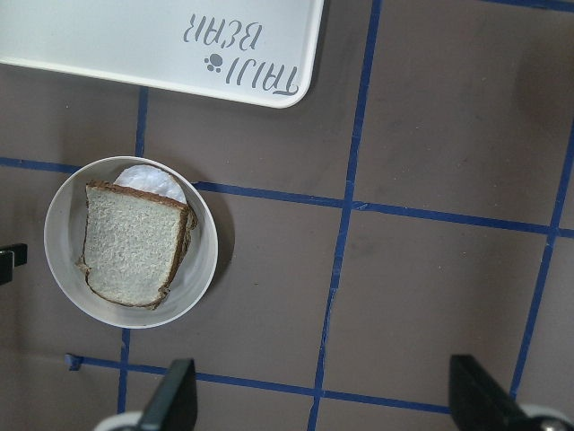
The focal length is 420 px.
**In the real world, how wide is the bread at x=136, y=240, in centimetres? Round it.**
11 centimetres

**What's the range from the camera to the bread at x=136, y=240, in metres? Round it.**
0.47 metres

